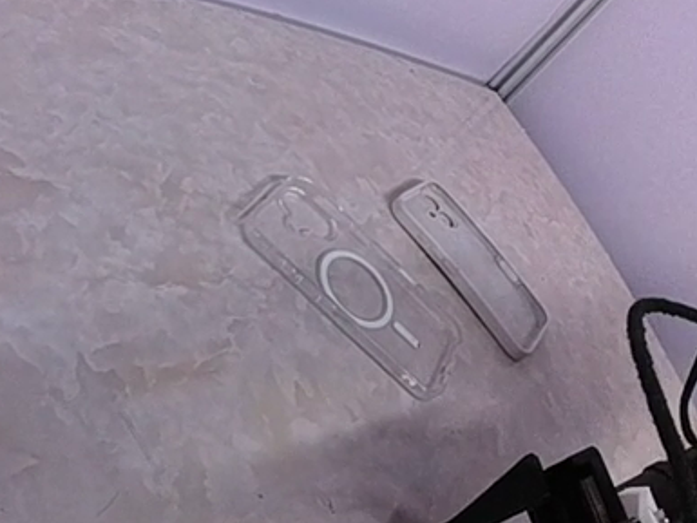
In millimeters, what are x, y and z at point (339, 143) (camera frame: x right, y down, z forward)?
(-6, -89, 481)

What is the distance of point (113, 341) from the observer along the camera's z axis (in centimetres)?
26.2

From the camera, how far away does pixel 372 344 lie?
36.4 centimetres

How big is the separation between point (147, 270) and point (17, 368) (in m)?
0.088

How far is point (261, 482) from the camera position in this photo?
266 millimetres

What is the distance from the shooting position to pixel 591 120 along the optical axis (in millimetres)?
817

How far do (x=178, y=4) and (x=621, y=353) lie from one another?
1.681 ft

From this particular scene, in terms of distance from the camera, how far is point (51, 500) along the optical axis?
0.668 ft

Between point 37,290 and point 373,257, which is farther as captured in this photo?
point 373,257

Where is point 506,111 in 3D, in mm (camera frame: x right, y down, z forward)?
(207, -194, 804)

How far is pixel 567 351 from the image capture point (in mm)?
515

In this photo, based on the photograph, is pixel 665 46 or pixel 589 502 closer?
pixel 589 502

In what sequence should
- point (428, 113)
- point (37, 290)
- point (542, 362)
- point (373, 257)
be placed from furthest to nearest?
point (428, 113) > point (542, 362) > point (373, 257) > point (37, 290)

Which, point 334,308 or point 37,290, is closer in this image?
point 37,290

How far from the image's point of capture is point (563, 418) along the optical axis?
452 mm

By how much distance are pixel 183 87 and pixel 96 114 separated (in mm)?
81

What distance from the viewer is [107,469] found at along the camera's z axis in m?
0.225

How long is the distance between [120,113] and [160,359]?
162mm

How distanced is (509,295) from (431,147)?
0.547 ft

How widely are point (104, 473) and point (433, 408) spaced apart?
0.202 metres

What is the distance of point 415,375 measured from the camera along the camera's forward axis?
1.222ft

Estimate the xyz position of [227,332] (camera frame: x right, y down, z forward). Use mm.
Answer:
(-59, 34, 305)

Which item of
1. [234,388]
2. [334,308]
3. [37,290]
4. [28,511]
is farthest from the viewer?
[334,308]
